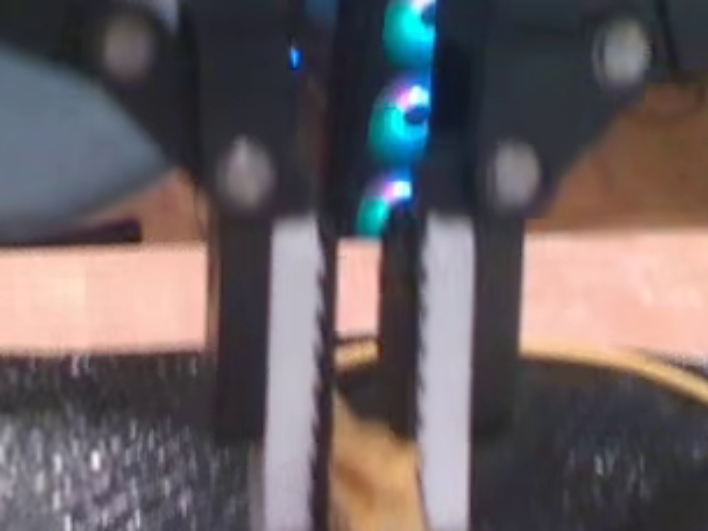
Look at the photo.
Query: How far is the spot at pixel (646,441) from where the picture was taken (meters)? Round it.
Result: 0.60 meters or so.
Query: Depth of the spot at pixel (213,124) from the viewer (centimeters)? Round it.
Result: About 18 centimeters.
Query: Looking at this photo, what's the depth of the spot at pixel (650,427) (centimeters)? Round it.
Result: The spot at pixel (650,427) sits about 61 centimeters away.
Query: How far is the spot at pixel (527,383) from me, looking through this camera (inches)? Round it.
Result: Looks like 24 inches.
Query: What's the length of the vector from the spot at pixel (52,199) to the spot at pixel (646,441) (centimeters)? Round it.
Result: Somewhere around 75 centimeters.
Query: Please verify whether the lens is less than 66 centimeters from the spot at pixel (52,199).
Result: No
